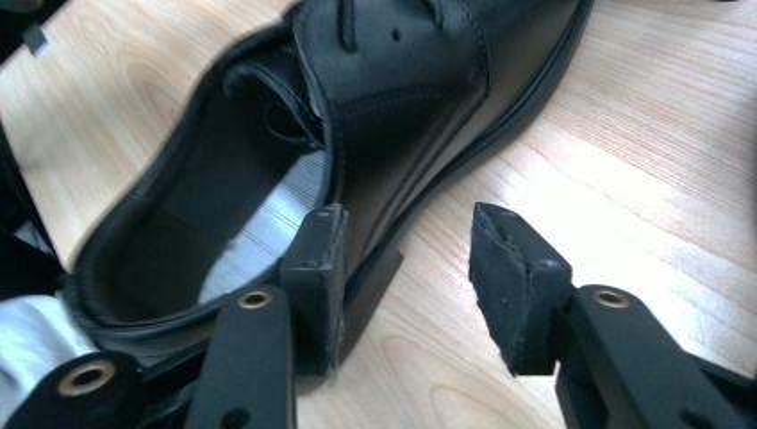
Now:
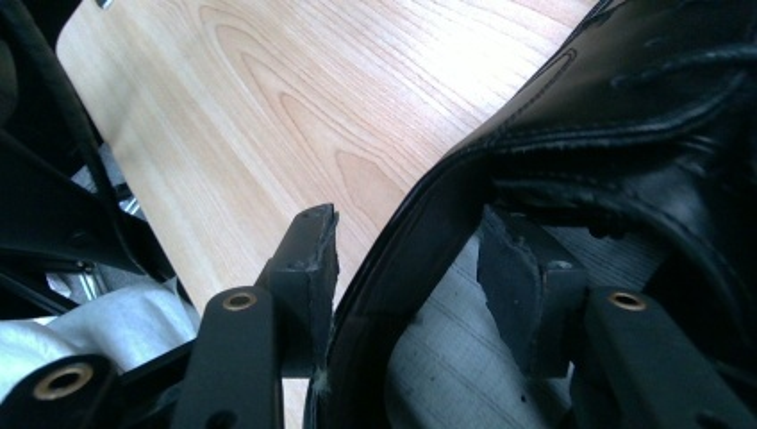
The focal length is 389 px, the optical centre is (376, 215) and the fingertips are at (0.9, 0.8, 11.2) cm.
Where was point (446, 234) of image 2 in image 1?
[248, 174]
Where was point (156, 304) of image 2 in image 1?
[35, 307]
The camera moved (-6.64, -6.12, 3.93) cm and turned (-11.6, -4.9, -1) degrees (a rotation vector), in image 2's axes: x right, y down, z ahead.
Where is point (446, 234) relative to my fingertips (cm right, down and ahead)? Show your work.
Same point in image 1: (248, 174)
Lens distortion: small
Without the rotation = (248, 174) rotated by (11.6, 4.9, 1) degrees = (281, 91)
Shift in x = 281 - 446 = -165 px
Pixels from centre = 281 - 376 = -95 px
Depth = (focal length * move right - pixels from centre * move ahead) / shift = (389 * (-6.64) - (-95) * 3.93) / (-165) = (-2582.96 - (-373.35)) / (-165) = -2209.61 / (-165) = 13.4 cm
Right of the camera = (x - centre x) * depth / focal length = (446 - 376) * 13.4 / 389 = 2.4 cm
Down from the camera = (y - centre y) * depth / focal length = (234 - 215) * 13.4 / 389 = 0.7 cm
Offset = (right, down, depth) - fingertips = (2.4, 0.7, 13.4) - (0.9, 0.8, 11.2) = (1.5, -0.1, 2.2) cm
Between the fingers? no
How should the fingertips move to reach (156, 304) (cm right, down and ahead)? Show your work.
Same point in image 1: (35, 307)
Lens distortion: small
Without the rotation = (35, 307) rotated by (11.6, 4.9, 1) degrees = (96, 218)
Shift in y = 218 - 304 = -86 px
Pixels from centre = 218 - 215 = 3 px
Depth = (focal length * move down - pixels from centre * move ahead) / shift = (389 * (-6.12) - 3 * 3.93) / (-86) = (-2380.68 - 11.79) / (-86) = -2392.47 / (-86) = 27.8 cm
Right of the camera ~ -15.9 cm
Down from the camera ~ 6.4 cm
Offset = (right, down, depth) - fingertips = (-15.9, 6.4, 27.8) - (0.9, 0.8, 11.2) = (-16.8, 5.6, 16.6) cm
Between the fingers? no
